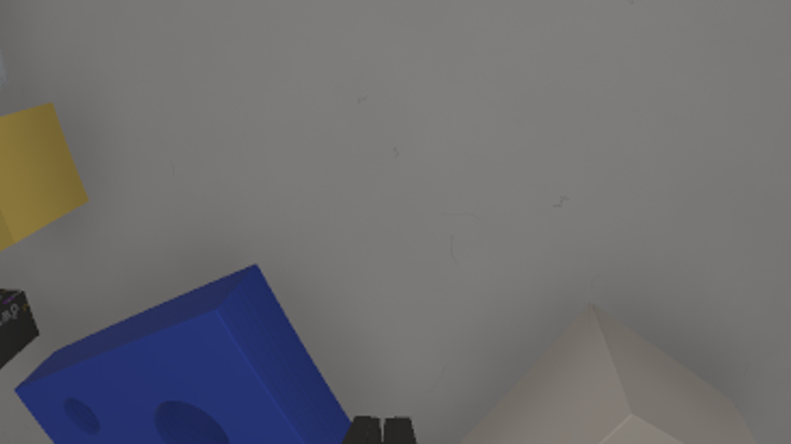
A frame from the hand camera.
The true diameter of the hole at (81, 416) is 2 centimeters.
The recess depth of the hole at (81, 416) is 1 centimeter.
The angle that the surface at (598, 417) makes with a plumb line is 0°.
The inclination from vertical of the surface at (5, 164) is 0°.
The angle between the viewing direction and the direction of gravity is 22°.
